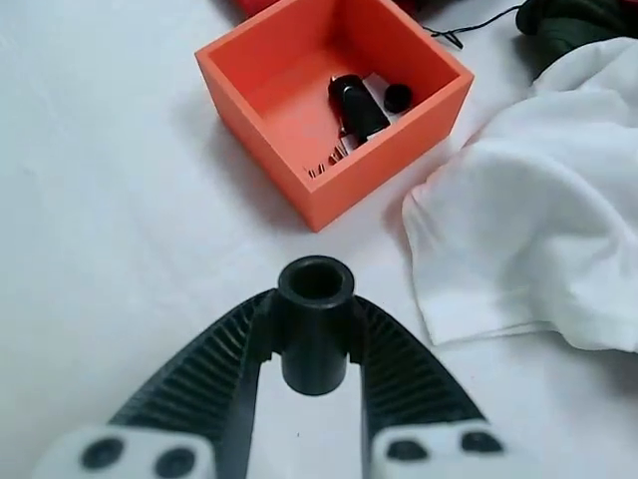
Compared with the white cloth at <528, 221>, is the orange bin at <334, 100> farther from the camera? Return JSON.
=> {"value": true}
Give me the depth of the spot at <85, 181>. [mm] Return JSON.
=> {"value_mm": 258}
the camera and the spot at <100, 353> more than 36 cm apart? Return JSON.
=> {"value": false}
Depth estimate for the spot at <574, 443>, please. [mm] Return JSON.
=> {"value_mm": 203}
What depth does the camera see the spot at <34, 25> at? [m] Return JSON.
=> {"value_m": 0.300}
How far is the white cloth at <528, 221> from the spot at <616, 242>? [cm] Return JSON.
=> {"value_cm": 3.5}
